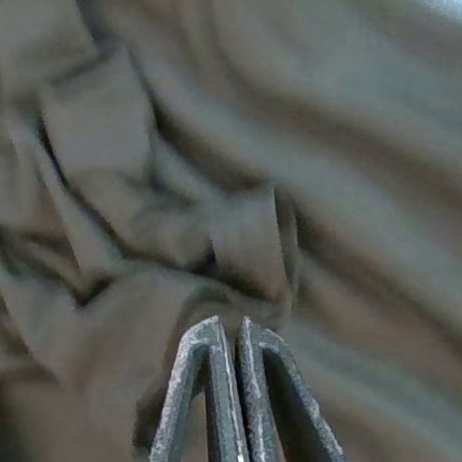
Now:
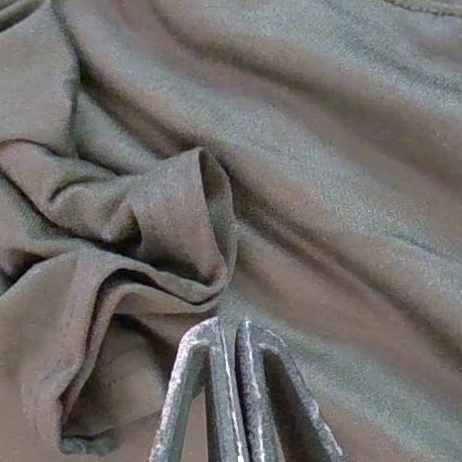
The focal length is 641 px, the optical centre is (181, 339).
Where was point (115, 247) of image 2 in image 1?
[188, 271]
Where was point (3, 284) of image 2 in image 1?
[75, 301]
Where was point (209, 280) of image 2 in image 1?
[277, 300]
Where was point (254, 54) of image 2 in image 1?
[319, 106]
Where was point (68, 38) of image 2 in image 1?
[145, 83]
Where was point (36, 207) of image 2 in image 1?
[115, 233]
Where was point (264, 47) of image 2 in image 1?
[328, 101]
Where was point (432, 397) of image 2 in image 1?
out of view
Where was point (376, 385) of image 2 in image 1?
[419, 398]
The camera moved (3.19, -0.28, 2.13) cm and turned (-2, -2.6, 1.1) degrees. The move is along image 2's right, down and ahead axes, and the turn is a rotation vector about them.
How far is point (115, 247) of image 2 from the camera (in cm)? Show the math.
Match in image 1: (188, 271)
Lens distortion: small
Corrected for the turn = (188, 271) rotated by (2, 2.6, -1.1) degrees = (216, 248)
Disparity in x = 216 - 115 = 101 px
Pixels from centre = 216 - 181 = 35 px
Depth = (focal length × move right - pixels from centre × move ahead) / disparity = (641 × 3.19 - 35 × 2.13) / 101 = (2044.79 - 74.55) / 101 = 1970.24 / 101 = 19.5 cm
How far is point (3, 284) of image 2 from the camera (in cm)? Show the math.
Match in image 1: (75, 301)
Lens distortion: small
Corrected for the turn = (75, 301) rotated by (2, 2.6, -1.1) degrees = (104, 281)
Disparity in x = 104 - 3 = 101 px
Pixels from centre = 104 - 181 = -77 px
Depth = (focal length × move right - pixels from centre × move ahead) / disparity = (641 × 3.19 - (-77) × 2.13) / 101 = (2044.79 - (-164.01)) / 101 = 2208.8 / 101 = 21.9 cm
